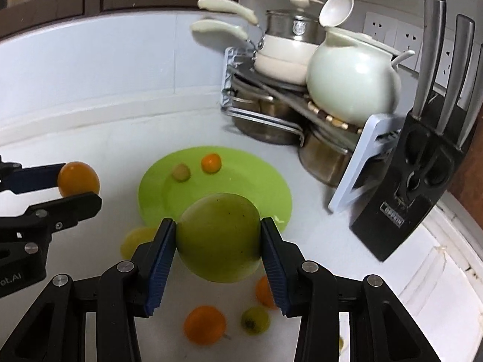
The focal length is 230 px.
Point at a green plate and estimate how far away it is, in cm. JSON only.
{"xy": [246, 175], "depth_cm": 38.2}
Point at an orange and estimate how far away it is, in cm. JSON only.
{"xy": [205, 325], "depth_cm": 16.2}
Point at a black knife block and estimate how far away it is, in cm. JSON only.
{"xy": [387, 220], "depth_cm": 24.1}
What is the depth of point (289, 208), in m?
0.307
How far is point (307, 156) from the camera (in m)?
0.405
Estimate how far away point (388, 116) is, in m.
0.233
